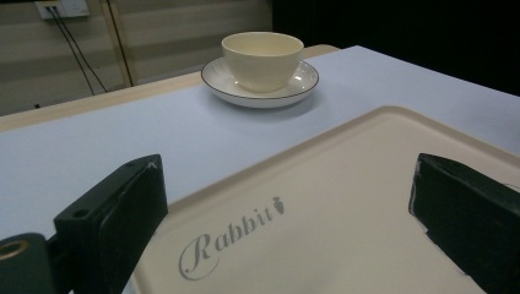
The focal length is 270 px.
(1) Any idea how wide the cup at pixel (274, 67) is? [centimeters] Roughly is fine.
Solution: 10 centimeters
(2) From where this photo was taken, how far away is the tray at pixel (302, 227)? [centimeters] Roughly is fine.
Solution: 23 centimeters
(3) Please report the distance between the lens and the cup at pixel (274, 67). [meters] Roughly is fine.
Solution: 0.36 meters
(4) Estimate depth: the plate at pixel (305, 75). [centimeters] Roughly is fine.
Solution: 43 centimeters
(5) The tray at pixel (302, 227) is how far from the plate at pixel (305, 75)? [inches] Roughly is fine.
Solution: 11 inches
